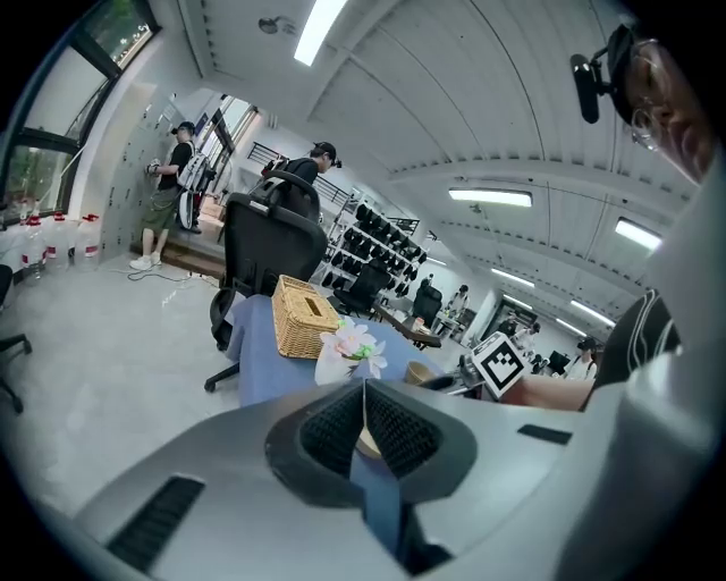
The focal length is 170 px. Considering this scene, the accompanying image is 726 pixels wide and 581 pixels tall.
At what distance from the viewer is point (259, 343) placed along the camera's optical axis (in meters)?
0.332

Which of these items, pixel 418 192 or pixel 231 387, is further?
pixel 418 192

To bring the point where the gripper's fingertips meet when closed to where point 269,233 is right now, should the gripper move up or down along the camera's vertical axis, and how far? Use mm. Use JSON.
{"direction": "up", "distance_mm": 280}

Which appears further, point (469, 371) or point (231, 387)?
point (231, 387)

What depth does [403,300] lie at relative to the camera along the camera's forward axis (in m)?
2.840

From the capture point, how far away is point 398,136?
6.446ft

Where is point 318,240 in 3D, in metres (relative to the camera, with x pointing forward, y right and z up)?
(0.536, -0.139, 0.176)

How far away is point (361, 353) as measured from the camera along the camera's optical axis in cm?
27.9

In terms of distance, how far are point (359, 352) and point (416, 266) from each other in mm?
3787

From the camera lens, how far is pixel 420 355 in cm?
72.1

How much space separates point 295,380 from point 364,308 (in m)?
2.102

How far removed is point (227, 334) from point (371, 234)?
2687 millimetres

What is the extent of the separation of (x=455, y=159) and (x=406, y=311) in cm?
240.7

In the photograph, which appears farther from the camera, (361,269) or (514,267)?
(514,267)

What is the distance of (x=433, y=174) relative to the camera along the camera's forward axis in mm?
2189

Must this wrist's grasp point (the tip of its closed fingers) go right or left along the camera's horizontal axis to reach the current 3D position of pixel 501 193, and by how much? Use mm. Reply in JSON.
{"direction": "right", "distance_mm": 1673}

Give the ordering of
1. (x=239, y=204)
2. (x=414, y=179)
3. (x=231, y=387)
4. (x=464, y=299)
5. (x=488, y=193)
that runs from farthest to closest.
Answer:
(x=464, y=299)
(x=414, y=179)
(x=488, y=193)
(x=231, y=387)
(x=239, y=204)

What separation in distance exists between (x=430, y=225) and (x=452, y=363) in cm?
328.8

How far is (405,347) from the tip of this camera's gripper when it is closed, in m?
0.677

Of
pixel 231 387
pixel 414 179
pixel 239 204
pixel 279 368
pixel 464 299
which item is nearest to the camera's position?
pixel 279 368

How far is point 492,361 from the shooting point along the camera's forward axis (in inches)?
7.96

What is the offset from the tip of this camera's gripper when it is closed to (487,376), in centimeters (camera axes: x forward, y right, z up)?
(8.8, 17.3, -6.5)

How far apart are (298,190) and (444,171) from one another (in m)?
2.498

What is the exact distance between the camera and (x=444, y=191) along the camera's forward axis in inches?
105.90

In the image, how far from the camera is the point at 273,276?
654 millimetres

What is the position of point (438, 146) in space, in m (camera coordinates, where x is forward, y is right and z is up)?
(1.803, 1.071, 2.028)

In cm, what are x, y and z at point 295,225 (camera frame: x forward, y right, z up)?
(51.6, -21.2, 22.4)
